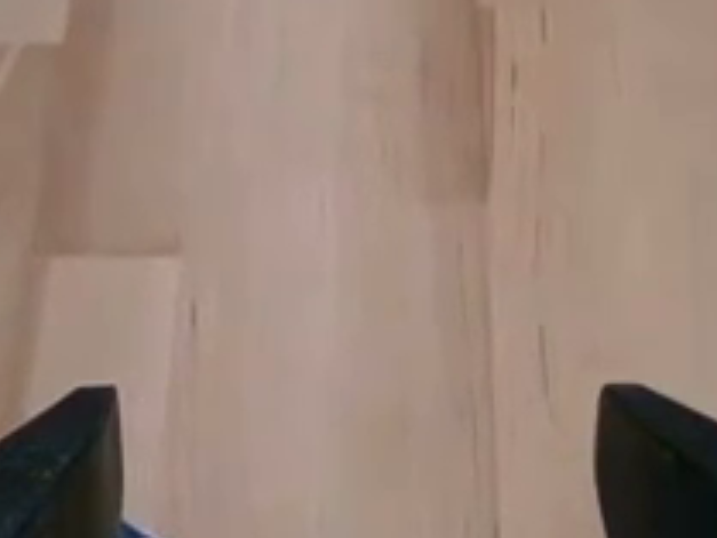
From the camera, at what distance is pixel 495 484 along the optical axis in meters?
0.309

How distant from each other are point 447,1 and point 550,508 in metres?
0.170

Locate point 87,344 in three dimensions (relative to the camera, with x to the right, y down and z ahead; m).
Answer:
(-0.081, 0.022, 0.324)

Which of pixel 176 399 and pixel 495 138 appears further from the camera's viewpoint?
pixel 495 138

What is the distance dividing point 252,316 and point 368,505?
6.5 centimetres

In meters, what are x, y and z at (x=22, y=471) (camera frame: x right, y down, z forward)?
(-0.025, 0.015, 0.082)

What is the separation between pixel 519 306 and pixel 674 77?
9.5 centimetres

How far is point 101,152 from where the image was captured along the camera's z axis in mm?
350

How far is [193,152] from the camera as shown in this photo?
35.0cm

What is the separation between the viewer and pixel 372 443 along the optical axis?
31.3 centimetres

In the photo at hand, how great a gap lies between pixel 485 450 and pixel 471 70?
0.411 ft

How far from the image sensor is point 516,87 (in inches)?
14.18

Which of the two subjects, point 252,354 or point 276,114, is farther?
point 276,114

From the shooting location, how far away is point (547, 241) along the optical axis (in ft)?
1.110

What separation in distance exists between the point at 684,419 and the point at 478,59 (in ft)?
0.911

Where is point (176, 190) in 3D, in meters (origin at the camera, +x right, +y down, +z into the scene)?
(-0.058, -0.025, 0.345)

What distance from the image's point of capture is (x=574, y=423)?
12.44 inches

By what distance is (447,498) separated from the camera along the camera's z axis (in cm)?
30.7

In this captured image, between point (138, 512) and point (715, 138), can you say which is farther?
point (715, 138)

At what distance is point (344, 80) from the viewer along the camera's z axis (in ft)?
1.183

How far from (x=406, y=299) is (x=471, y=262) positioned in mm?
23
